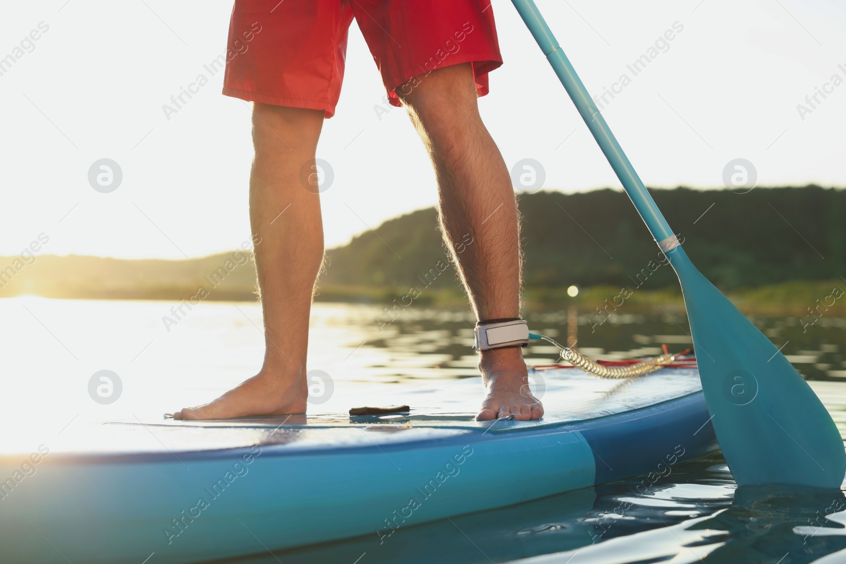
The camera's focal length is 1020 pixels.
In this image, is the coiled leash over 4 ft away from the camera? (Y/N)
Y
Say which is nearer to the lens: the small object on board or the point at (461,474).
The point at (461,474), by the look of it.
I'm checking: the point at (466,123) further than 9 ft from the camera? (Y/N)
N
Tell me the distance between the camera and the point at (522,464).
It's roughly 5.9 ft from the lens.
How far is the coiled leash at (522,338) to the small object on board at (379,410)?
I'd say 1.0 ft.
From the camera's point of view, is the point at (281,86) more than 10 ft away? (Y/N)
N
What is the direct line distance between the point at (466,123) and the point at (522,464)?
I'd say 2.2 ft.
